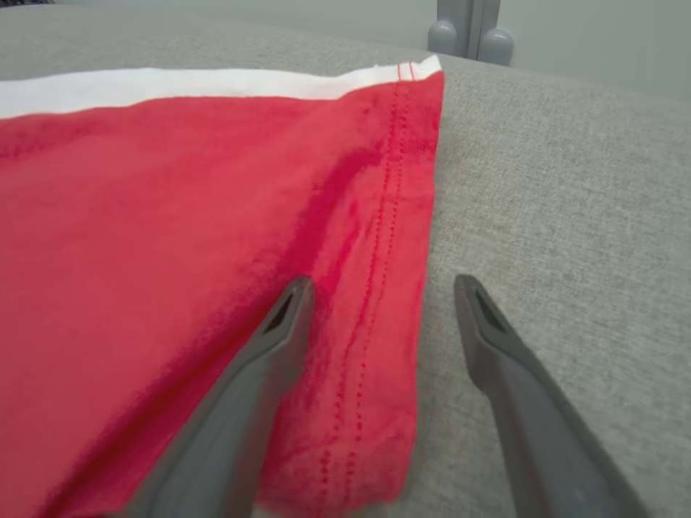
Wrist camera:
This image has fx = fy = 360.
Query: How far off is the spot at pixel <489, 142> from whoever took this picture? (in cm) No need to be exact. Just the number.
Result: 17
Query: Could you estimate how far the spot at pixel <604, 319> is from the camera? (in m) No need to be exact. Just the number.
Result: 0.11
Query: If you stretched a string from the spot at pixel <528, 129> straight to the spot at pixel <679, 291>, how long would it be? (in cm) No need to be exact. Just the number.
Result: 10
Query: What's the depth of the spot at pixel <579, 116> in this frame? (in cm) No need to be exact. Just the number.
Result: 17
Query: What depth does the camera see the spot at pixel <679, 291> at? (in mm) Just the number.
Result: 117
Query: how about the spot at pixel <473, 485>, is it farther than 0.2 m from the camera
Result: No.
